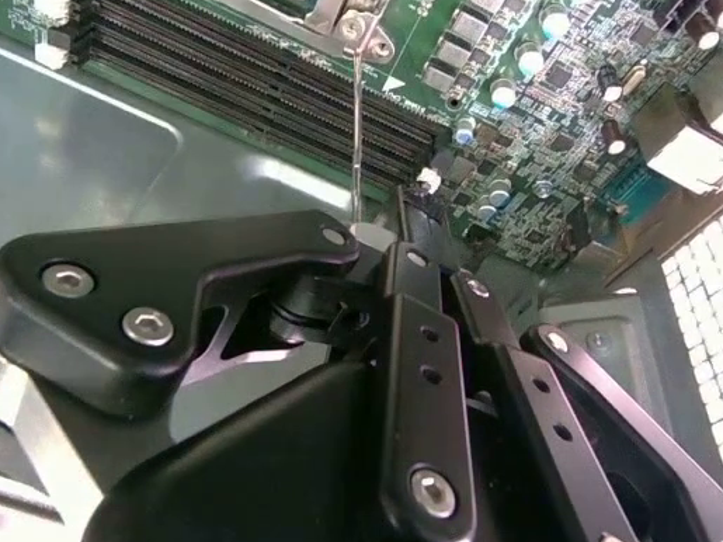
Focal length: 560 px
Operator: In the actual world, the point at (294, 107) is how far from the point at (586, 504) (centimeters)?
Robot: 18 cm or so.
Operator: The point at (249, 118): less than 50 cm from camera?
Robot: yep
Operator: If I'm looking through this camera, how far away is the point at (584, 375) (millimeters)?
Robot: I'd say 110 mm.
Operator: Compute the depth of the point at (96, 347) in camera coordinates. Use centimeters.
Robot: About 7 cm.
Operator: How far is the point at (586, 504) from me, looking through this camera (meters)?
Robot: Around 0.07 m.
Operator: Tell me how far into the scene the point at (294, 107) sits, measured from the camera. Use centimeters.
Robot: I'd estimate 21 cm.
